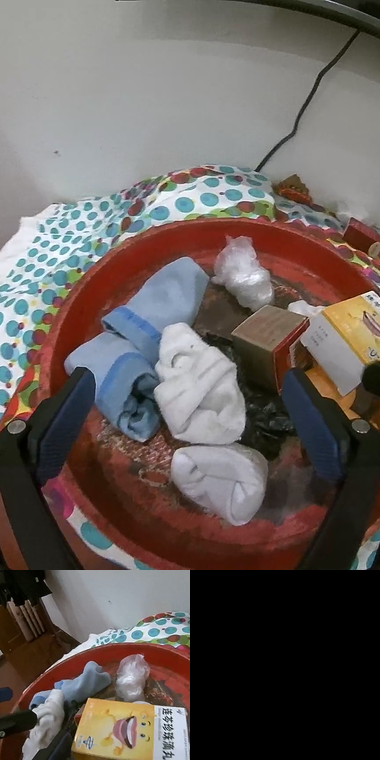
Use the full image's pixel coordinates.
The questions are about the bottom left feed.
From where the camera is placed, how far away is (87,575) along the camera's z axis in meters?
0.724

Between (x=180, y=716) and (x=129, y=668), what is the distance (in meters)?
0.125

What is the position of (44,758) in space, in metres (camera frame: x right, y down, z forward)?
(-0.031, 0.050, 0.078)

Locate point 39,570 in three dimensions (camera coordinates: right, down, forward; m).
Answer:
(-0.467, -0.741, 1.085)

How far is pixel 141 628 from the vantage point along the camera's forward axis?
0.338m

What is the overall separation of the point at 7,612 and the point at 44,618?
1.288 m

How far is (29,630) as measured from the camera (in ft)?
8.141

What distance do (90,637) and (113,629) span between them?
126mm

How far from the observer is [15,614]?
7.386 feet

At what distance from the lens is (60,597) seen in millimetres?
1376

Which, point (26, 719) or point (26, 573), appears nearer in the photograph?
point (26, 719)

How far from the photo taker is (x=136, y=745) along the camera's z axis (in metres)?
0.100

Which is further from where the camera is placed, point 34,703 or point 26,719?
point 34,703

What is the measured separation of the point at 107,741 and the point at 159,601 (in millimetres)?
433

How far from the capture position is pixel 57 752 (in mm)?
88

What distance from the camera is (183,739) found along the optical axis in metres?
0.095

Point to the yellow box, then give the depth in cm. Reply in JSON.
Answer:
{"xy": [132, 732], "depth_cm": 10.8}

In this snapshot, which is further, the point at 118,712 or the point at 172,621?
the point at 172,621
